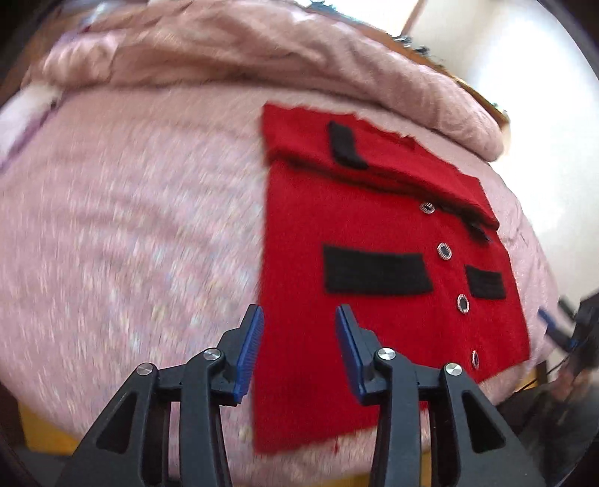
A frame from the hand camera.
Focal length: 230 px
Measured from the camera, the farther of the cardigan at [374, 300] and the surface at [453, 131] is the surface at [453, 131].
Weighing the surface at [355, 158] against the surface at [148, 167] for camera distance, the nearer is the surface at [148, 167].
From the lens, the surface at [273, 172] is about 0.237 m away.
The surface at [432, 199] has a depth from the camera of 0.302 m.
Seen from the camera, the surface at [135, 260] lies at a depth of 0.153 m.
